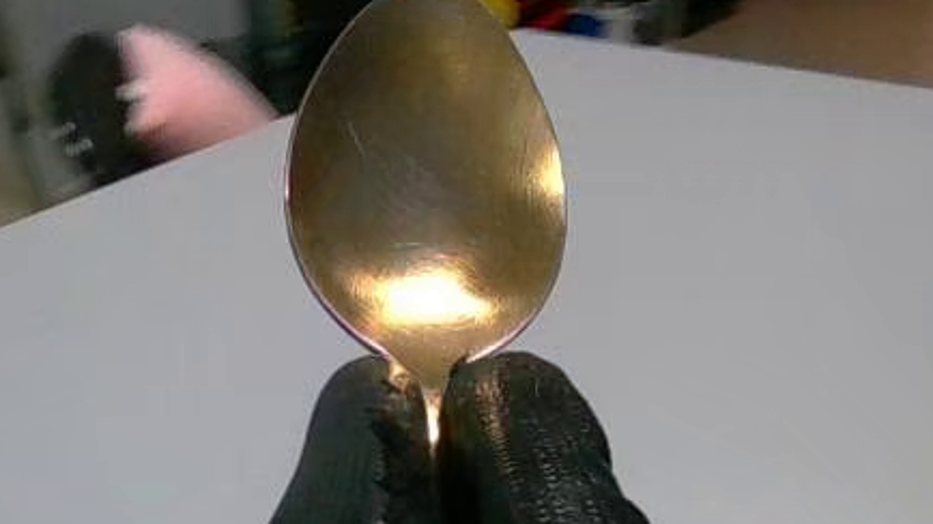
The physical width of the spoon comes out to four centimetres.
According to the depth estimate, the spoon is twelve centimetres from the camera.
